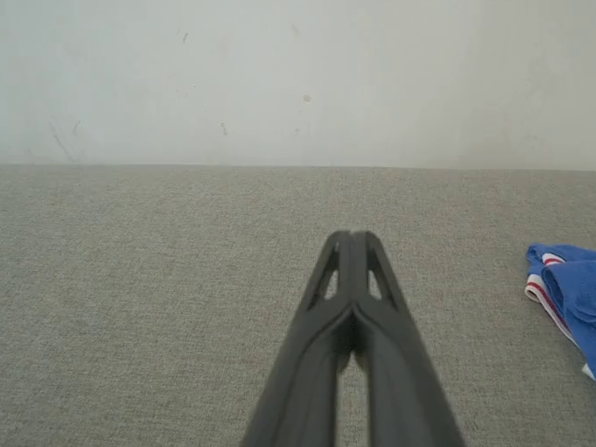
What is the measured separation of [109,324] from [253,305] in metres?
0.090

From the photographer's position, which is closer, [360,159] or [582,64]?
[582,64]

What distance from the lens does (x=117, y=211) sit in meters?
0.419

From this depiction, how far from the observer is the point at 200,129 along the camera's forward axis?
64.7 cm

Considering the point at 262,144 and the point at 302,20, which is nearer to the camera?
the point at 302,20

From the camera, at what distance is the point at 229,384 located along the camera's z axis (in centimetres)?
25.3

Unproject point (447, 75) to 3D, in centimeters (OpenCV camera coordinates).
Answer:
(19.4, -19.3, 53.1)

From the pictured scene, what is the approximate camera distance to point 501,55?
0.503 metres

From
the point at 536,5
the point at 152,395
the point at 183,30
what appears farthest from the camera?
the point at 183,30

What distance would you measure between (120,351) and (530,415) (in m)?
0.236

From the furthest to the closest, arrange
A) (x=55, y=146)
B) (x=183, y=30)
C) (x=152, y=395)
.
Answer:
(x=55, y=146)
(x=183, y=30)
(x=152, y=395)

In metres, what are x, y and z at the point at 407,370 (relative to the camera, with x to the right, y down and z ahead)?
(0.017, 0.023, 0.068)

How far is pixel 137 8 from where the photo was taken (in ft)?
1.826

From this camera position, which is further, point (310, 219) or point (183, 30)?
point (183, 30)

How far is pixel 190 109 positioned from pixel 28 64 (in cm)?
23.5

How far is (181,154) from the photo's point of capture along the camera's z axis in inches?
26.67

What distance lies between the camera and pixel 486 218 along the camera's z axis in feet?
1.218

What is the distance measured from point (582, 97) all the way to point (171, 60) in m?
0.553

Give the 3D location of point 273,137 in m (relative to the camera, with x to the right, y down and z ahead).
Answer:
(-0.035, -0.125, 0.632)

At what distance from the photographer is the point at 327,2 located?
0.507 meters

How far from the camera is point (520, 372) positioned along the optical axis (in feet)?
0.789

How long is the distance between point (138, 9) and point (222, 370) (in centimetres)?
49.3

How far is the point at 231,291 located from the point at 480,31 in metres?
0.431
